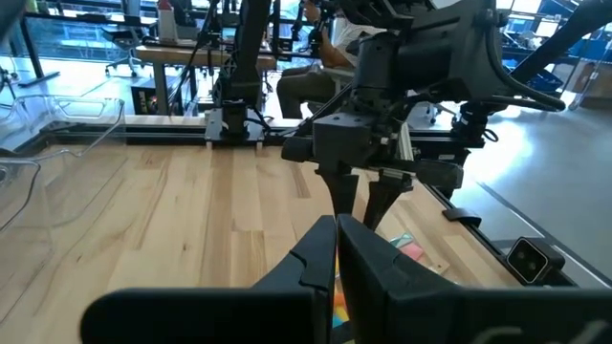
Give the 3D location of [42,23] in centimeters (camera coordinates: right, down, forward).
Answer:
(-305.3, -174.5, 352.9)

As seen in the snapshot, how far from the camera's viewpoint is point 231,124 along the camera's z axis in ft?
2.19

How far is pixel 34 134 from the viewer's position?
59.3 cm

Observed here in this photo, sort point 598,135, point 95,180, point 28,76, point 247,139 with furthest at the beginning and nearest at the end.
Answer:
point 598,135 > point 28,76 > point 247,139 > point 95,180

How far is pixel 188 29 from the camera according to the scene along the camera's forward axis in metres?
1.94

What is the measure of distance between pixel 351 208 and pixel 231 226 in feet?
0.62

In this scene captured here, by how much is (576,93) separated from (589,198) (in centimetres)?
274.5

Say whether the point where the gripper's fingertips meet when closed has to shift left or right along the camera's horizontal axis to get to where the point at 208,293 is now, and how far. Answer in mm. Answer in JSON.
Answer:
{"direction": "left", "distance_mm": 21}

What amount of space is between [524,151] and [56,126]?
378.8 centimetres

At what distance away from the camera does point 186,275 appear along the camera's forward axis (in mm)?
356

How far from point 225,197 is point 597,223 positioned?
2.69 meters

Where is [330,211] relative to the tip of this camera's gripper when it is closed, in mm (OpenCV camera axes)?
(26, 40, 389)

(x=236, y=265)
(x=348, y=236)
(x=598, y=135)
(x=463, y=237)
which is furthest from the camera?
(x=598, y=135)

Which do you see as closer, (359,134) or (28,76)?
(359,134)

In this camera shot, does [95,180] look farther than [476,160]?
No

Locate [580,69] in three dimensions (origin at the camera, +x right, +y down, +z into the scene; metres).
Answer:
(3.705, -1.436, 4.159)

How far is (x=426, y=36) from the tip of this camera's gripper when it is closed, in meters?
0.22

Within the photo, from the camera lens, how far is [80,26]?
3.63m

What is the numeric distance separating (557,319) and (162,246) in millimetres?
425

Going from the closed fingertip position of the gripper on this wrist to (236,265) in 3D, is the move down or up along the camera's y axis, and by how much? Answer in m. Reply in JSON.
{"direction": "down", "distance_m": 0.091}

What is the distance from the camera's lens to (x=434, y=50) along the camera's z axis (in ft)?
0.81

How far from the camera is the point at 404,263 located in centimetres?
6.9

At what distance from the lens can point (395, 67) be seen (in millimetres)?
277

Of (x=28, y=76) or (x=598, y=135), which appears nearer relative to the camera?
(x=28, y=76)

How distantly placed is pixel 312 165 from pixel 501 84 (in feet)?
1.38

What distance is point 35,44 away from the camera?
3.62 meters

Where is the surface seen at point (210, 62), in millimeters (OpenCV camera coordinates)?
(-526, -609, 1672)
